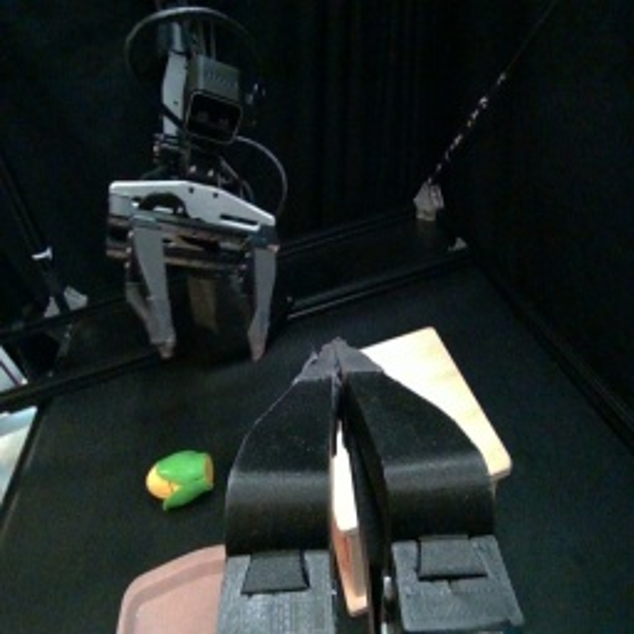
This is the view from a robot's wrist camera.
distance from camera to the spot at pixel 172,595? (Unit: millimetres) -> 387 millimetres.
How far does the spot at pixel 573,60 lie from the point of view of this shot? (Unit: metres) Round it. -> 0.45 metres.
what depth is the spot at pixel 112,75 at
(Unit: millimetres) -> 621 millimetres.
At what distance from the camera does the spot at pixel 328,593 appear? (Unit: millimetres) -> 68 millimetres.
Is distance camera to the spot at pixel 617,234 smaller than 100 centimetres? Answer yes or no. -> Yes.
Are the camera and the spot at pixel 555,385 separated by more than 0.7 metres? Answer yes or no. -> No.
